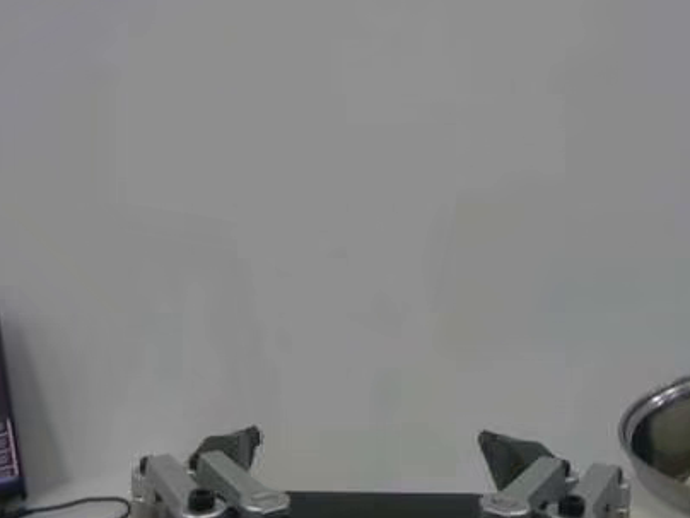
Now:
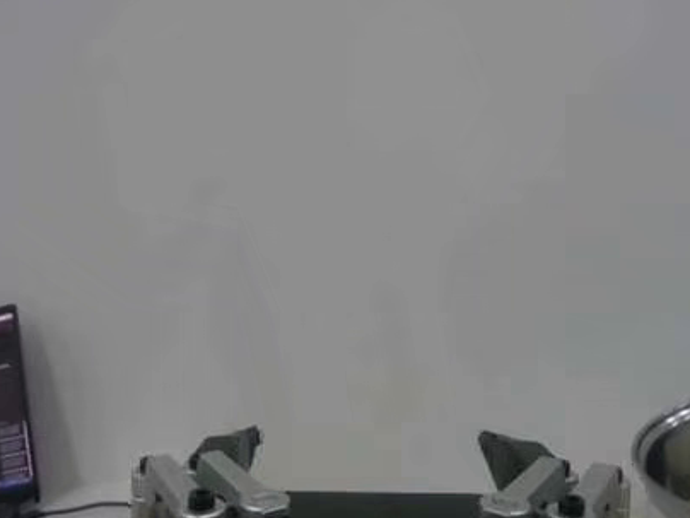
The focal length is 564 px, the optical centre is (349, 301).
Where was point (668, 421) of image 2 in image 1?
[654, 400]
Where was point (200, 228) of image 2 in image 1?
[182, 219]
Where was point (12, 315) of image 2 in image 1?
out of view
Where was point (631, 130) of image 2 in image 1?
[612, 112]
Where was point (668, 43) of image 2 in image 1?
[648, 24]
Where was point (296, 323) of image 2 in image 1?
[281, 313]
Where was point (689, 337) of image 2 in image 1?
[672, 318]
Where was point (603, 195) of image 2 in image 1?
[586, 178]
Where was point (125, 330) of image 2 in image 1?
[108, 324]
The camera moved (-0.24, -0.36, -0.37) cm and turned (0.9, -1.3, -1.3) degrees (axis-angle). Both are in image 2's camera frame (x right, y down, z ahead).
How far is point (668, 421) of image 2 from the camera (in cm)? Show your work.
In image 1: (654, 400)
Lens distortion: small
With the camera's turn undone = (654, 400) rotated by (-0.9, 1.3, 1.3) degrees = (669, 418)
Shift in y = 418 − 421 = -3 px, too small to triangulate
Estimated depth ≈ 46.2 cm
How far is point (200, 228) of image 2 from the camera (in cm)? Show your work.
In image 1: (182, 219)
Lens distortion: small
With the camera's turn undone = (182, 219) rotated by (-0.9, 1.3, 1.3) degrees = (198, 225)
Shift in y = 225 − 228 = -3 px, too small to triangulate
Estimated depth ≈ 72.4 cm
